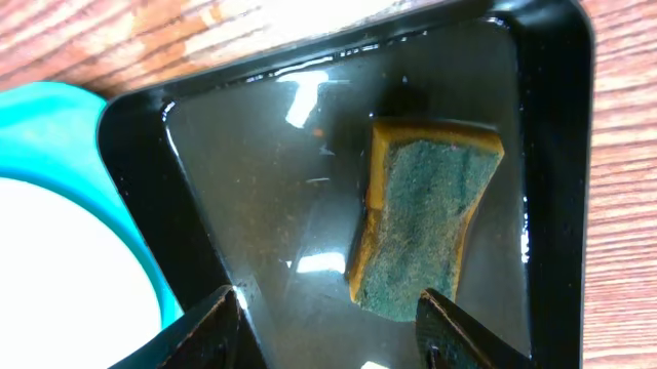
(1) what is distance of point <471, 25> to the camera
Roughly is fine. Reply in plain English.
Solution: The distance between the camera and point <471, 25> comes out to 139 millimeters.
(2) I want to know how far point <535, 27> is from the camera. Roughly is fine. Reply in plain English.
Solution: From the viewpoint of this photo, point <535, 27> is 126 millimeters away.
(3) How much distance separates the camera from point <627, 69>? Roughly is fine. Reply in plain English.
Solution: Point <627, 69> lies at roughly 140 millimeters from the camera.
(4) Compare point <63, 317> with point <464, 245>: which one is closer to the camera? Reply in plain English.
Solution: From the camera's viewpoint, the closer of point <63, 317> and point <464, 245> is point <464, 245>.
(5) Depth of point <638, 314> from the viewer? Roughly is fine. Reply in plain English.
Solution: The estimated depth of point <638, 314> from the camera is 186 millimeters.
